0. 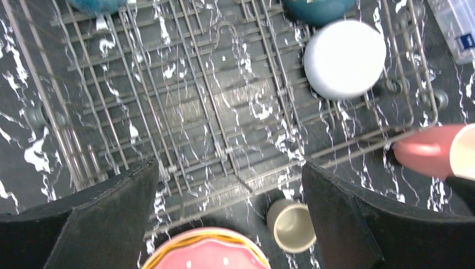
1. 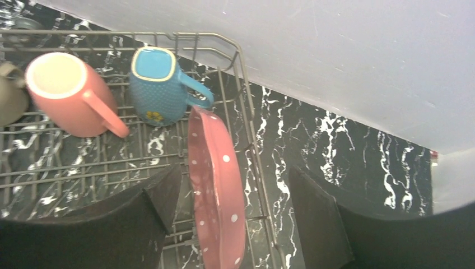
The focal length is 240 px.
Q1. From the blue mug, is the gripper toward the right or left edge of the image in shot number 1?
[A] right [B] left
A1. [A]

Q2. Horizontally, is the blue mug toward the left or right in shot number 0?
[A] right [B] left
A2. [A]

